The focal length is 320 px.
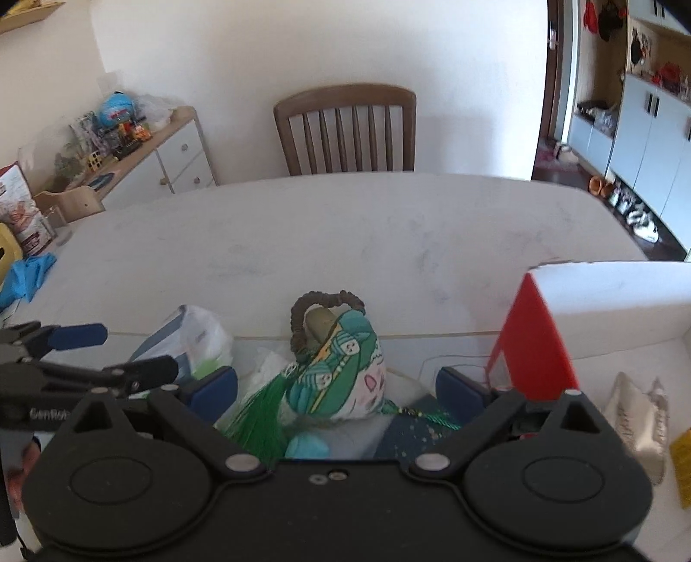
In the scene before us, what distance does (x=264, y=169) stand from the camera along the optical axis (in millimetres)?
1159

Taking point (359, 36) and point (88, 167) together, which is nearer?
point (88, 167)

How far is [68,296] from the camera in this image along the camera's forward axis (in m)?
0.373

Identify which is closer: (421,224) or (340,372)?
(340,372)

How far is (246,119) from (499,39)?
3.094ft

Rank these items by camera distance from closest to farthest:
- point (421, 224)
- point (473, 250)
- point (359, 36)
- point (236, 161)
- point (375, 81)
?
1. point (473, 250)
2. point (421, 224)
3. point (359, 36)
4. point (375, 81)
5. point (236, 161)

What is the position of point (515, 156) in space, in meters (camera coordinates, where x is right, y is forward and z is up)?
(0.696, 1.043, 0.546)

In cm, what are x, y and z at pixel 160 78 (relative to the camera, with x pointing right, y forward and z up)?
(-65.8, 84.6, 79.9)

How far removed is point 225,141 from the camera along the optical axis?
3.493ft

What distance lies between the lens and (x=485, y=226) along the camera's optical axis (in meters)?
0.359

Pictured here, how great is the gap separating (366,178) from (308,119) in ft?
2.113

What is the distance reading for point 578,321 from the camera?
7.37 inches

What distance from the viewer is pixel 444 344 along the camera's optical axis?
0.259m

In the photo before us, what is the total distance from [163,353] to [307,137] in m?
0.966

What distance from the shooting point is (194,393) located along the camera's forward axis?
0.094 metres

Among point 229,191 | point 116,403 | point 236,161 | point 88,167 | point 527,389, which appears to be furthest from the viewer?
point 236,161

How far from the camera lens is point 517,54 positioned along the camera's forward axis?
742mm

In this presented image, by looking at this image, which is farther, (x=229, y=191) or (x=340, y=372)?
(x=229, y=191)

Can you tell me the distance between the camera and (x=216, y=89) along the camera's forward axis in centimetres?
91.0

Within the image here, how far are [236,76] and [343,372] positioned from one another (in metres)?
1.109

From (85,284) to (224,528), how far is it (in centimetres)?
51.2

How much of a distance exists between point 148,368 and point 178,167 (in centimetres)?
95.8

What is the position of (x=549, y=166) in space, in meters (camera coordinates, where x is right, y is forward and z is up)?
(1.662, 1.995, 1.018)
